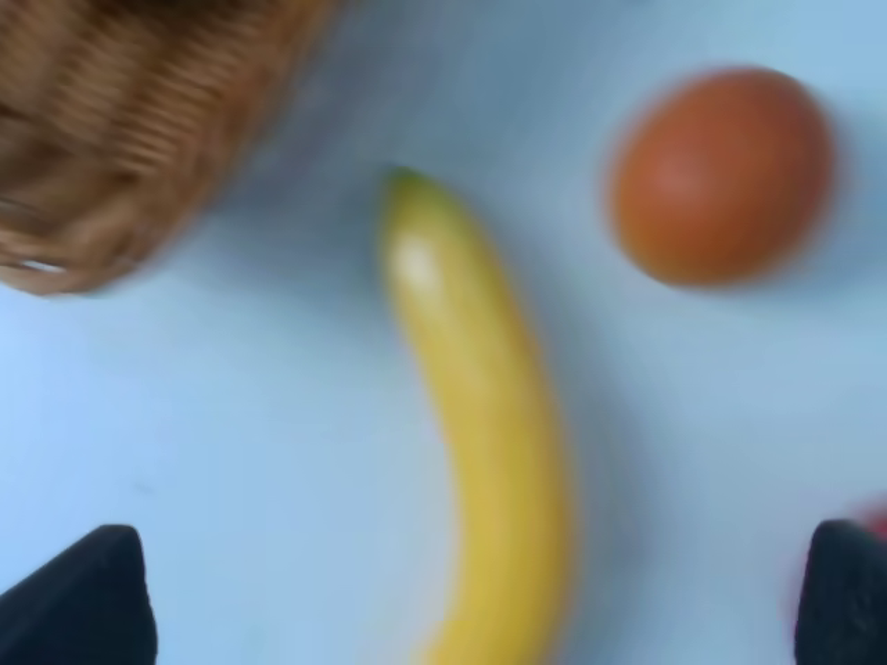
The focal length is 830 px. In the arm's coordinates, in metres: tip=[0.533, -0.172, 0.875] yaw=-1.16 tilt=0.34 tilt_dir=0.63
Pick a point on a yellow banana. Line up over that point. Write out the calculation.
Yellow banana: pixel (478, 417)
Where the gripper would land: (490, 416)
Error right in the picture ≈ -0.004 m
Error up in the picture ≈ -0.001 m
Picture right, in the arm's axes = (cos(yaw), sin(yaw)) = (cos(-1.16), sin(-1.16)) = (0.399, -0.917)
Picture up, in the arm's axes = (-sin(yaw), cos(yaw)) = (0.917, 0.399)
Move = error right × picture right + error up × picture up = -0.004 × (0.399, -0.917) + (-0.001) × (0.917, 0.399) = (-0.003, 0.003) m
Target = tip + move = (0.533, -0.172) + (-0.003, 0.003) = (0.530, -0.169) m
Length of the move = √((-0.003)² + 0.003²) = 0.004 m
Lined up already (within 0.02 m)? 0.004 < 0.02, so yes
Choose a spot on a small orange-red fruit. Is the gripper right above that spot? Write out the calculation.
Small orange-red fruit: pixel (719, 172)
Where the gripper would land: (490, 416)
Error right in the picture ≈ 0.061 m
Error up in the picture ≈ 0.066 m
Picture right, in the arm's axes = (cos(yaw), sin(yaw)) = (cos(-1.16), sin(-1.16)) = (0.399, -0.917)
Picture up, in the arm's axes = (-sin(yaw), cos(yaw)) = (0.917, 0.399)
Move = error right × picture right + error up × picture up = 0.061 × (0.399, -0.917) + 0.066 × (0.917, 0.399) = (0.085, -0.030) m
Target = tip + move = (0.533, -0.172) + (0.085, -0.030) = (0.618, -0.202) m
Length of the move = √(0.085² + (-0.030)²) = 0.090 m
Lined up (within 0.02 m)? 0.090 ≥ 0.02, so no
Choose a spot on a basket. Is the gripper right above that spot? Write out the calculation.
Basket: pixel (126, 125)
Where the gripper would land: (490, 416)
Error right in the picture ≈ -0.116 m
Error up in the picture ≈ 0.090 m
Picture right, in the arm's axes = (cos(yaw), sin(yaw)) = (cos(-1.16), sin(-1.16)) = (0.399, -0.917)
Picture up, in the arm's axes = (-sin(yaw), cos(yaw)) = (0.917, 0.399)
Move = error right × picture right + error up × picture up = -0.116 × (0.399, -0.917) + 0.090 × (0.917, 0.399) = (0.036, 0.142) m
Target = tip + move = (0.533, -0.172) + (0.036, 0.142) = (0.569, -0.030) m
Length of the move = √(0.036² + 0.142²) = 0.146 m
Lined up (within 0.02 m)? 0.146 ≥ 0.02, so no
